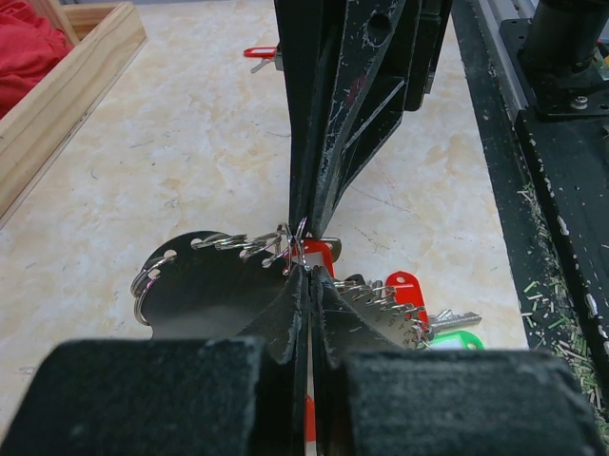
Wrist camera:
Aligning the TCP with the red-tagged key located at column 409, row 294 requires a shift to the right.
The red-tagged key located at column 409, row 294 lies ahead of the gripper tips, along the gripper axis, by 0.039 m.
